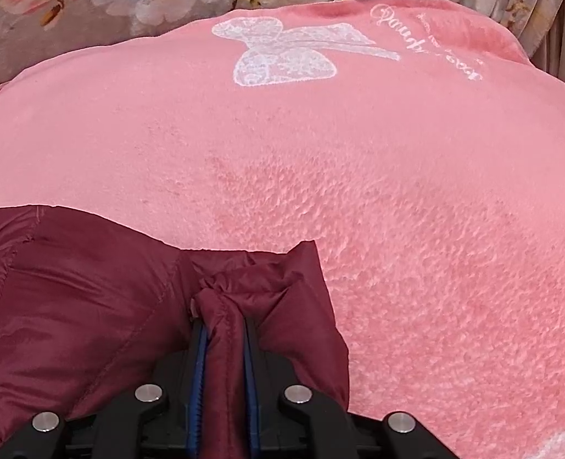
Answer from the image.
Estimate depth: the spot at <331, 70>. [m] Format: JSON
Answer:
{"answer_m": 0.31}
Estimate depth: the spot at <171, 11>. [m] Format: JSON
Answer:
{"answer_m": 0.44}
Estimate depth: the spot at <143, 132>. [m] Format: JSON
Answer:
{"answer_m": 0.25}
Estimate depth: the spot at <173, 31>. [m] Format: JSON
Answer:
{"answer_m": 0.46}
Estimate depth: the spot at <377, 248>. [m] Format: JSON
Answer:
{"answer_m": 0.16}
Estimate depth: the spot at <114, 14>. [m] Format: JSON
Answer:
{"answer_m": 0.41}
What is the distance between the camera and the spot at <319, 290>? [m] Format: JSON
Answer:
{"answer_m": 0.13}
